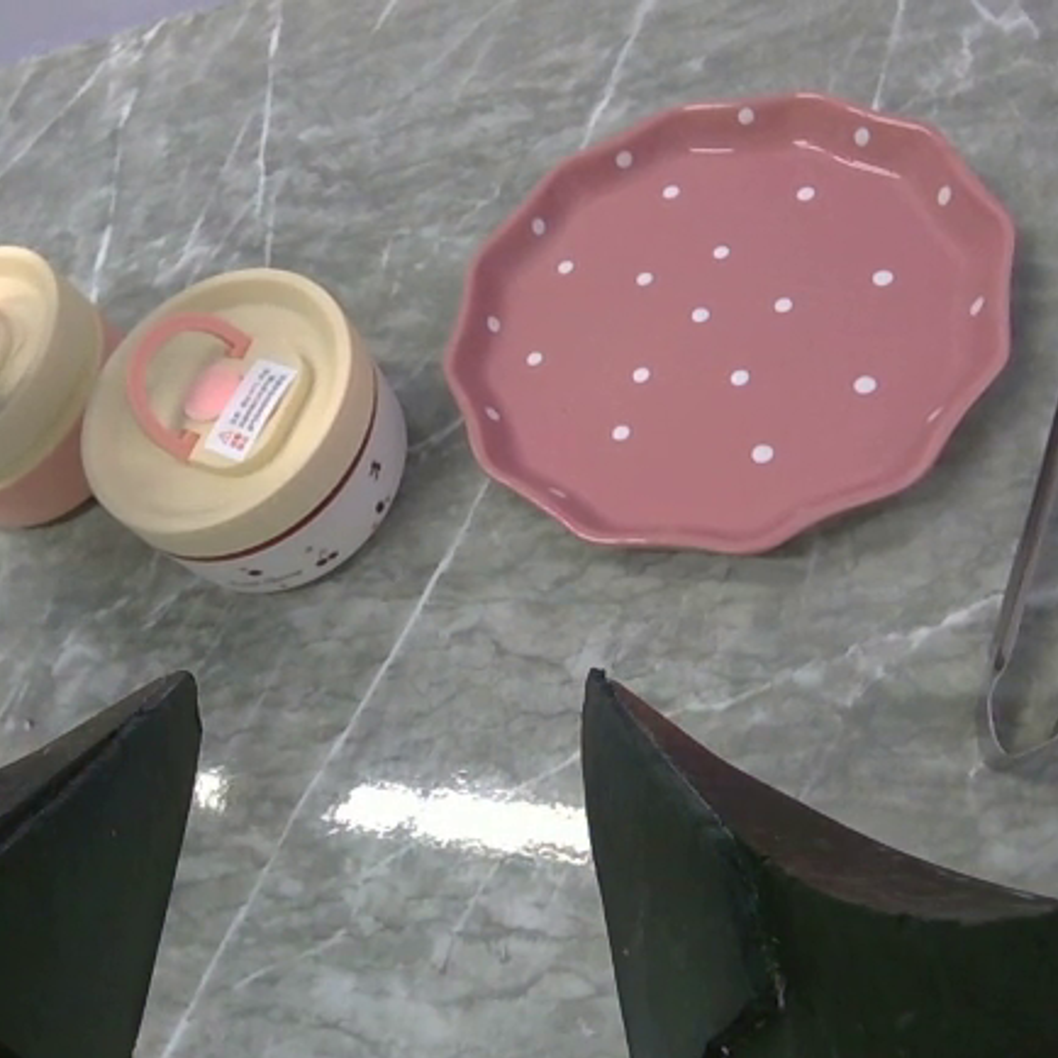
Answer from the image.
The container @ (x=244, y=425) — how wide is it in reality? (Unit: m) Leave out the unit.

0.128

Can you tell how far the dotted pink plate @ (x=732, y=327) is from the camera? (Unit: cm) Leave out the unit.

35.1

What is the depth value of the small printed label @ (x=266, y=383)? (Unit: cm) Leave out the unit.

34.9

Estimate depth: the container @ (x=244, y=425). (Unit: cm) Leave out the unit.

34.5

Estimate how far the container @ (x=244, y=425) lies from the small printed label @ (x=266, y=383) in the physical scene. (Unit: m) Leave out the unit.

0.018

